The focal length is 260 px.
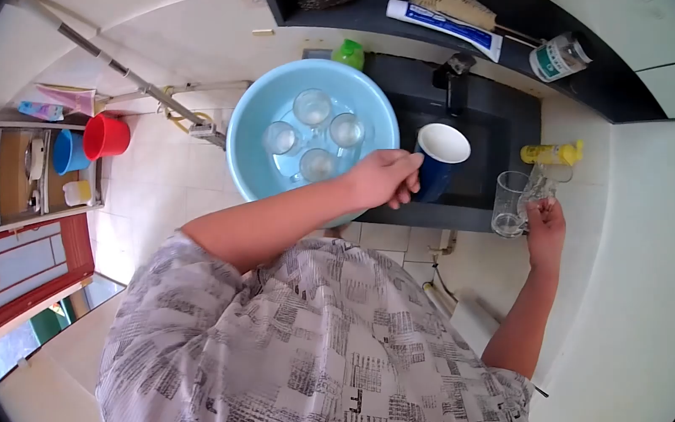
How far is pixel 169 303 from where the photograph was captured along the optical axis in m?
0.187

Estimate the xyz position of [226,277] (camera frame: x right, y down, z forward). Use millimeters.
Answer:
(-138, 83, 295)

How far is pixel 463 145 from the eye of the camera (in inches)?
14.23

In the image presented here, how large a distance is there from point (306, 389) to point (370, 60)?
748 mm

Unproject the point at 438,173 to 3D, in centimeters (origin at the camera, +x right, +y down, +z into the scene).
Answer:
(16.3, -6.0, 39.2)

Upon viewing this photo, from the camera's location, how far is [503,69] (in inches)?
22.09

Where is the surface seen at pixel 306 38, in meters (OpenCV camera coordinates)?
(-0.089, -0.464, 0.585)

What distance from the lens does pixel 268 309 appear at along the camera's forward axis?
23.6 cm

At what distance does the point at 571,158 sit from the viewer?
1.465 ft

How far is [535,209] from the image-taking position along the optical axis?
36.4cm

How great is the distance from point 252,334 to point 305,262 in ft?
0.523

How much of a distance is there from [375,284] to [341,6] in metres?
0.417

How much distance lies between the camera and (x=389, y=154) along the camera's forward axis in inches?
14.04

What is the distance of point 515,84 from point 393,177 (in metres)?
0.635

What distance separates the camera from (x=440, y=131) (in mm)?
375

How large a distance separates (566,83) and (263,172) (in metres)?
0.726

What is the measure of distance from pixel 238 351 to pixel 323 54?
2.277 feet

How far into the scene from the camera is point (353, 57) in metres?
0.556
